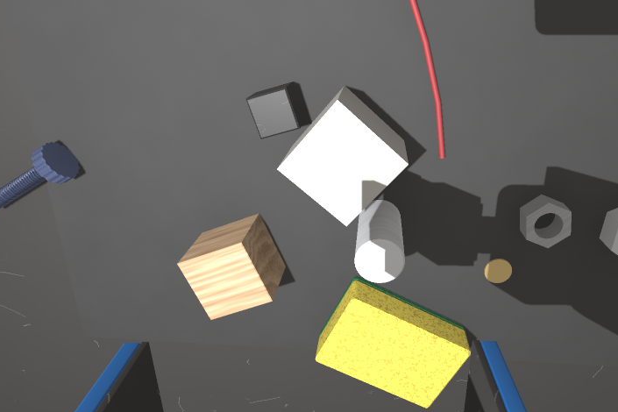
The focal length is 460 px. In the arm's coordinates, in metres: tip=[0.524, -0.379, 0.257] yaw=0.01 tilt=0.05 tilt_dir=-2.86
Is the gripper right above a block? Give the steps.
Block: pixel (345, 157)
Where the gripper would land: (354, 157)
Gap right in the picture ≈ -0.005 m
Gap up in the picture ≈ -0.001 m
Picture right, in the arm's axes = (cos(yaw), sin(yaw)) = (cos(0.01), sin(0.01)) = (1.000, 0.010)
Picture up, in the arm's axes = (-sin(yaw), cos(yaw)) = (-0.010, 1.000)
Move = gap right * picture right + gap up * picture up = -0.005 * (1.000, 0.010) + (-0.001) * (-0.010, 1.000) = (-0.005, -0.001) m
Goal = tip + move = (0.524, -0.379) + (-0.005, -0.001) = (0.519, -0.380) m
Length of the move = sqrt((-0.005)^2 + (-0.001)^2) = 0.005 m
Lined up (within 0.02 m)? 0.005 < 0.02, so yes
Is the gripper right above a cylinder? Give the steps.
Cylinder: pixel (380, 243)
Where the gripper would land: (354, 157)
Gap right in the picture ≈ 0.016 m
Gap up in the picture ≈ -0.053 m
Picture right, in the arm's axes = (cos(yaw), sin(yaw)) = (cos(0.01), sin(0.01)) = (1.000, 0.010)
Picture up, in the arm's axes = (-sin(yaw), cos(yaw)) = (-0.010, 1.000)
Move = gap right * picture right + gap up * picture up = 0.016 * (1.000, 0.010) + (-0.053) * (-0.010, 1.000) = (0.017, -0.053) m
Goal = tip + move = (0.524, -0.379) + (0.017, -0.053) = (0.541, -0.432) m
Length of the move = sqrt(0.017^2 + (-0.053)^2) = 0.056 m
Lined up (within 0.02 m)? 0.056 >= 0.02, so no
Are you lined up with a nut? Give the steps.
Nut: pixel (550, 230)
Where the gripper would land: (354, 157)
Gap right in the picture ≈ 0.146 m
Gap up in the picture ≈ -0.070 m
Picture right, in the arm's axes = (cos(yaw), sin(yaw)) = (cos(0.01), sin(0.01)) = (1.000, 0.010)
Picture up, in the arm's axes = (-sin(yaw), cos(yaw)) = (-0.010, 1.000)
Move = gap right * picture right + gap up * picture up = 0.146 * (1.000, 0.010) + (-0.070) * (-0.010, 1.000) = (0.147, -0.069) m
Goal = tip + move = (0.524, -0.379) + (0.147, -0.069) = (0.671, -0.448) m
Length of the move = sqrt(0.147^2 + (-0.069)^2) = 0.162 m
Lined up (within 0.02 m)? 0.162 >= 0.02, so no
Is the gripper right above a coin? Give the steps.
Coin: pixel (498, 270)
Where the gripper would land: (354, 157)
Gap right in the picture ≈ 0.113 m
Gap up in the picture ≈ -0.109 m
Picture right, in the arm's axes = (cos(yaw), sin(yaw)) = (cos(0.01), sin(0.01)) = (1.000, 0.010)
Picture up, in the arm's axes = (-sin(yaw), cos(yaw)) = (-0.010, 1.000)
Move = gap right * picture right + gap up * picture up = 0.113 * (1.000, 0.010) + (-0.109) * (-0.010, 1.000) = (0.114, -0.108) m
Goal = tip + move = (0.524, -0.379) + (0.114, -0.108) = (0.638, -0.487) m
Length of the move = sqrt(0.114^2 + (-0.108)^2) = 0.157 m
Lined up (within 0.02 m)? 0.157 >= 0.02, so no
